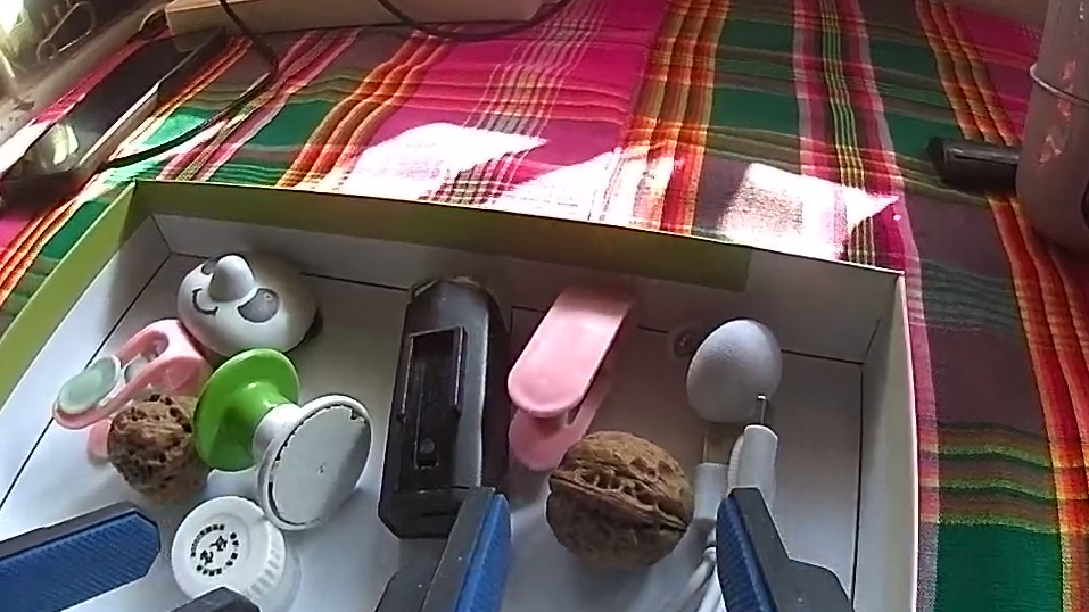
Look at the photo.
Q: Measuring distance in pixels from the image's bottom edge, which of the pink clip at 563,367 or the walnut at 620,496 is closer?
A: the walnut
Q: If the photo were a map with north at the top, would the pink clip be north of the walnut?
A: yes
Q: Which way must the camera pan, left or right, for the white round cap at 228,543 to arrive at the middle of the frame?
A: left
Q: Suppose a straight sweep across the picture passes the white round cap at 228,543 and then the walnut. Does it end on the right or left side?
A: right
